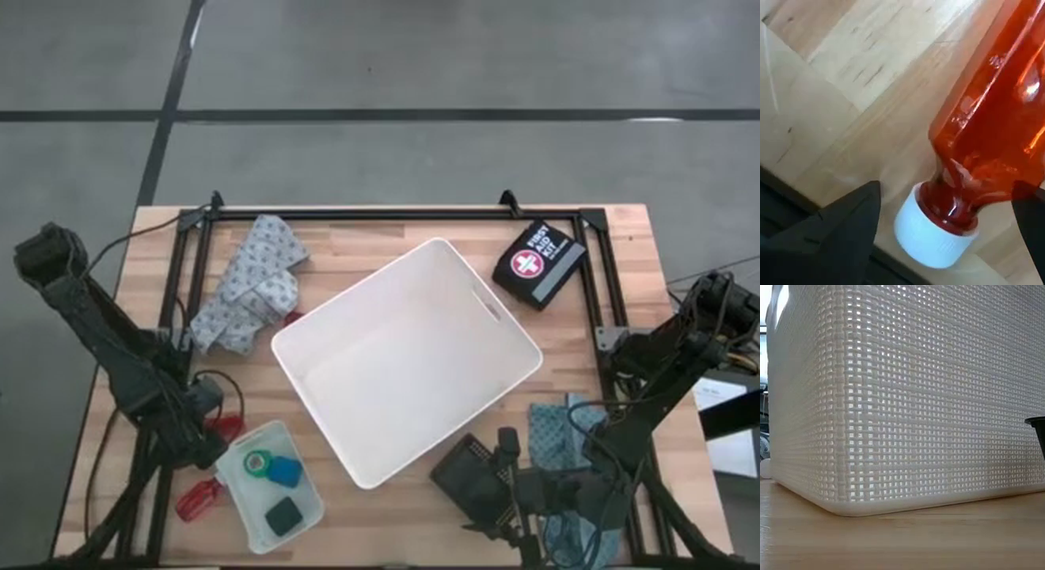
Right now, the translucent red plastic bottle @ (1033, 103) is 4.9cm from the gripper tips.
